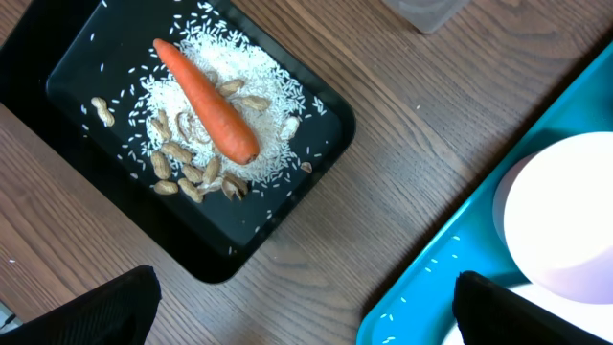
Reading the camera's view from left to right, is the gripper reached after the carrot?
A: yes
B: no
A
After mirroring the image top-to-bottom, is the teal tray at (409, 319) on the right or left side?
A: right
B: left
A
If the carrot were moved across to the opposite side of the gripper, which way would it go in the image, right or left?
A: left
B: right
B
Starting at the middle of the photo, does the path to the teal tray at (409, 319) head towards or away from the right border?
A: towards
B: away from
A
